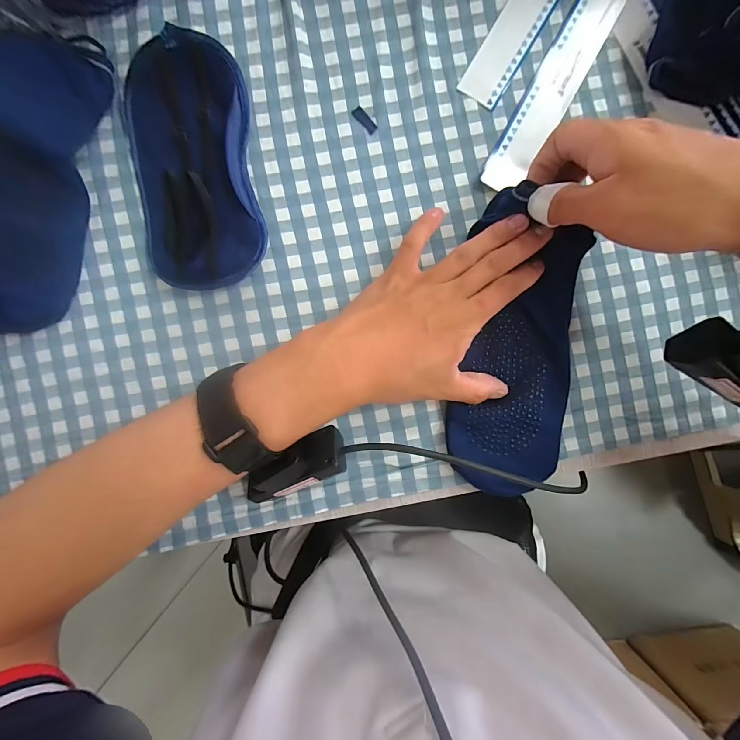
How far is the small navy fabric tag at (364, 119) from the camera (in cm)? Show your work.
Endpoints: (354, 108), (375, 132)
Physical size ≈ 2.4 cm
Apparent size = √((375 - 354)² + (132 - 108)²) = 32 px
Focal length ≈ 340 px
Distance from the camera = focal length · physical size / apparent size = 340 · 2.4 / 32 = 25.5 cm
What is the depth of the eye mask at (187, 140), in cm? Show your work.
Endpoints: (175, 25), (211, 290)
Physical size ≈ 19.8 cm
Apparent size = √((211 - 175)² + (290 - 25)²) = 267 px
Distance from the camera = focal length · physical size / apparent size = 340 · 19.8 / 267 = 25.2 cm
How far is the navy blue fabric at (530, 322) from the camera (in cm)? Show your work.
Endpoints: (522, 185), (471, 485)
Physical size ≈ 22.6 cm
Apparent size = √((522 - 471)² + (485 - 185)²) = 304 px
Distance from the camera = focal length · physical size / apparent size = 340 · 22.6 / 304 = 25.3 cm
